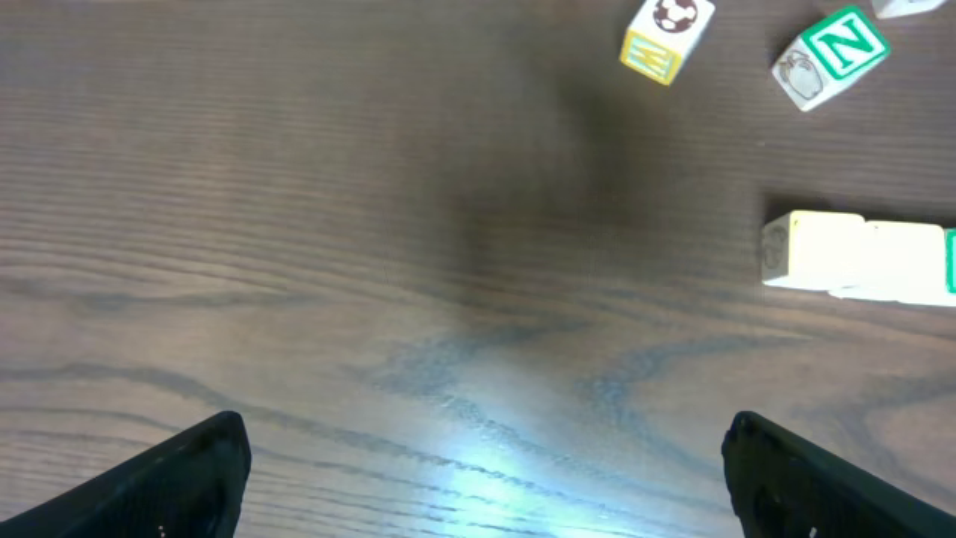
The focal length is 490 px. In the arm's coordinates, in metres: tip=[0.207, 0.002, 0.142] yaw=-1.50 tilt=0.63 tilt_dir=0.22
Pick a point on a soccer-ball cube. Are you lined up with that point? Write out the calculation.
Soccer-ball cube: at (675, 24)
Where the gripper would land if it went straight down: (512, 388)
Offset right in the picture ≈ 0.080 m
Offset up in the picture ≈ 0.171 m
Picture right, in the arm's axes = (cos(yaw), sin(yaw)) = (cos(-1.50), sin(-1.50)) = (0.071, -0.997)
Picture up, in the arm's axes = (-sin(yaw), cos(yaw)) = (0.997, 0.071)
Move = offset right * picture right + offset up * picture up = 0.080 * (0.071, -0.997) + 0.171 * (0.997, 0.071) = (0.176, -0.068) m
Goal = tip + move = (0.207, 0.002) + (0.176, -0.068) = (0.383, -0.066) m
Distance to move = sqrt(0.176^2 + (-0.068)^2) = 0.189 m
Lined up (within 0.02 m)? 0.189 >= 0.02, so no
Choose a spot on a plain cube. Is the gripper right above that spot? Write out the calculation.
Plain cube: at (811, 251)
Where the gripper would land if it went straight down: (512, 388)
Offset right in the picture ≈ 0.131 m
Offset up in the picture ≈ 0.060 m
Picture right, in the arm's axes = (cos(yaw), sin(yaw)) = (cos(-1.50), sin(-1.50)) = (0.071, -0.997)
Picture up, in the arm's axes = (-sin(yaw), cos(yaw)) = (0.997, 0.071)
Move = offset right * picture right + offset up * picture up = 0.131 * (0.071, -0.997) + 0.060 * (0.997, 0.071) = (0.069, -0.126) m
Goal = tip + move = (0.207, 0.002) + (0.069, -0.126) = (0.276, -0.124) m
Distance to move = sqrt(0.069^2 + (-0.126)^2) = 0.144 m
Lined up (within 0.02 m)? 0.144 >= 0.02, so no
